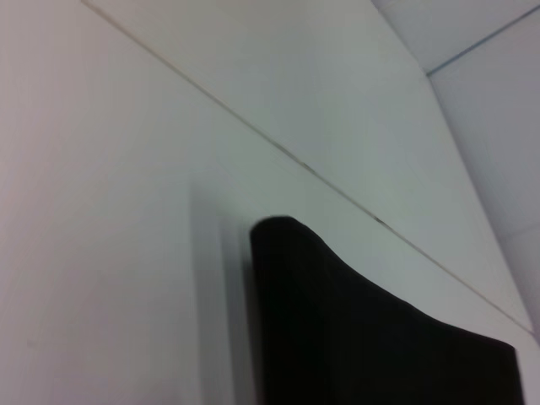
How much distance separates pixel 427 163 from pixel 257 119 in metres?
0.398

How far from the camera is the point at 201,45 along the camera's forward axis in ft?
1.098

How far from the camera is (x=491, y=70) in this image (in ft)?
3.095

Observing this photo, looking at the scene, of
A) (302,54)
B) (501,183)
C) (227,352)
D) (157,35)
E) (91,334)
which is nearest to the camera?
(91,334)

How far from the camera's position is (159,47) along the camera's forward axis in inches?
11.52

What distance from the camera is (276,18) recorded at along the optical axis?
47.9 cm

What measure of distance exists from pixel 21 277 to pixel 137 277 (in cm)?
4.6

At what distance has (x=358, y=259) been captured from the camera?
37.2cm

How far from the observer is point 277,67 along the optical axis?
424 millimetres

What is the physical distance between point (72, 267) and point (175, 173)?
0.274ft

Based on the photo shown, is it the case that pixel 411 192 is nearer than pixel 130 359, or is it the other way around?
pixel 130 359

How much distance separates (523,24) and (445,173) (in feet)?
1.289

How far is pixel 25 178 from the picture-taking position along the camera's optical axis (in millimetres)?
181

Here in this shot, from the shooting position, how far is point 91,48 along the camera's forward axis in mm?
245

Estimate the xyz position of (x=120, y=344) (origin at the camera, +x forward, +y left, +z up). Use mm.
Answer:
(180, 50, -48)

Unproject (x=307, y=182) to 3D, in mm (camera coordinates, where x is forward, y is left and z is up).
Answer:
(366, -31, 16)

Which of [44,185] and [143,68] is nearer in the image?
[44,185]

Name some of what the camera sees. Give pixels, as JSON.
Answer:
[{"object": "shirt", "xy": [364, 337]}]
